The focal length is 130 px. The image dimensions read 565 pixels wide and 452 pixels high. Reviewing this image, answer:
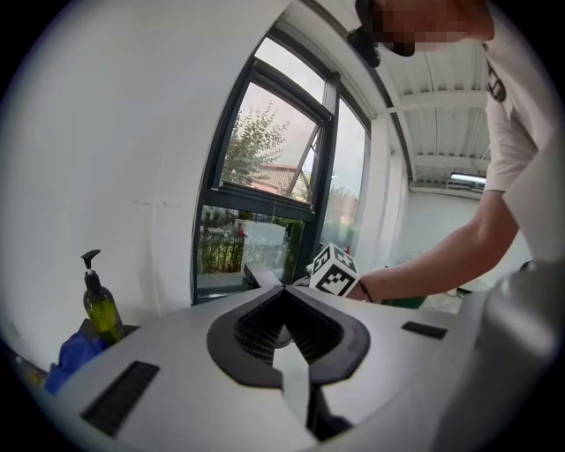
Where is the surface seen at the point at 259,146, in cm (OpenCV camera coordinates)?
(-13.0, -44.0, 70.2)

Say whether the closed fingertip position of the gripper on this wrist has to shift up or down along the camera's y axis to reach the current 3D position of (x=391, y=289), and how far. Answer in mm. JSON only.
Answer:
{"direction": "down", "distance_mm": 72}

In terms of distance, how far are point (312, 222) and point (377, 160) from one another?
47.14 inches

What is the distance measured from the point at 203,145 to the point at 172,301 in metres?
0.429

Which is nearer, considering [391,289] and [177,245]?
[391,289]

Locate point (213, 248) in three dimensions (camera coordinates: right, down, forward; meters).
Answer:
(-0.397, 0.146, 0.707)

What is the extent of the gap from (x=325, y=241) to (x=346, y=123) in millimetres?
1403

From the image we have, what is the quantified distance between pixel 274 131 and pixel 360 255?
1.494 meters

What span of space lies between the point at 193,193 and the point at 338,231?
1.468 m

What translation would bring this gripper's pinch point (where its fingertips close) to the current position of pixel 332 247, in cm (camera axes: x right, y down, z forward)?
(8.7, -0.7, 13.3)

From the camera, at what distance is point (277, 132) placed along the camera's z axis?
2.465 ft

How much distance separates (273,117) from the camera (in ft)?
2.338

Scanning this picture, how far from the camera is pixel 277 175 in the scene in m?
0.800

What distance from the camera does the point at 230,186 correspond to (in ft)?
1.931

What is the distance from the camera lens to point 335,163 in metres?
1.213

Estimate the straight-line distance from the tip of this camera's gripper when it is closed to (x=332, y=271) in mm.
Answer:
120

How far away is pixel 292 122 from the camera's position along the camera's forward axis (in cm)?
79.8

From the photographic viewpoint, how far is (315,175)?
37.08 inches

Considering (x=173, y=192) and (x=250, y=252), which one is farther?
(x=250, y=252)

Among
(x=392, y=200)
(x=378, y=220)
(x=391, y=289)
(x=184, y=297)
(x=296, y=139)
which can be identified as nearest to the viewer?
(x=391, y=289)

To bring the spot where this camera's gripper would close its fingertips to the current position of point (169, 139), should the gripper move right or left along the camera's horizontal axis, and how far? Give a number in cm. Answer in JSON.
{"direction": "left", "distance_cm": 27.5}

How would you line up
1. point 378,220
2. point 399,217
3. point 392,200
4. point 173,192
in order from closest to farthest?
point 173,192 < point 378,220 < point 392,200 < point 399,217

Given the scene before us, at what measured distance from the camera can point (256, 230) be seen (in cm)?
83.8

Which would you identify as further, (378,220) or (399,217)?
(399,217)

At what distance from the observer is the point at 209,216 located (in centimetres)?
66.2

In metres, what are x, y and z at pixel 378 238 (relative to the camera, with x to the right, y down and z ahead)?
(1.087, 0.179, 1.321)

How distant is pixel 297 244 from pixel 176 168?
3.076 feet
